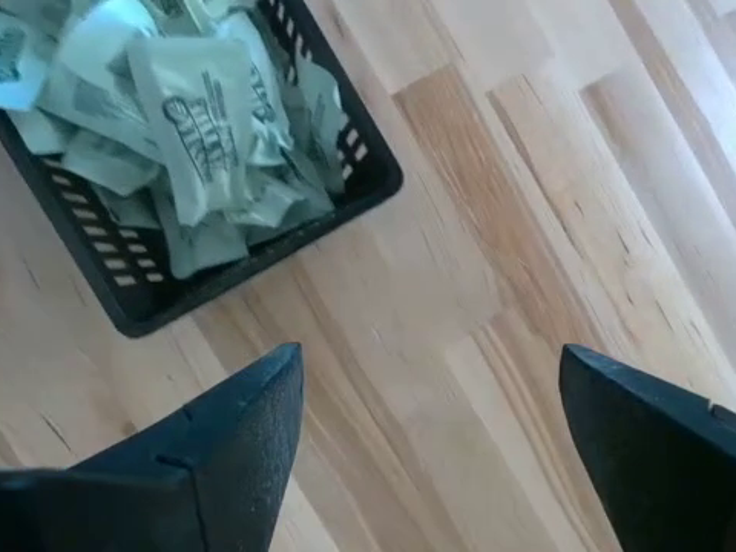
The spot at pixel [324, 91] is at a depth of 0.182 m.
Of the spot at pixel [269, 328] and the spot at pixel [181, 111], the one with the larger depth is the spot at pixel [269, 328].
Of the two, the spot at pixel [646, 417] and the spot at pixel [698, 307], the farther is the spot at pixel [698, 307].
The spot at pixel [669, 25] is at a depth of 0.265 m.
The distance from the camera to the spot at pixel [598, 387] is 0.087 m.
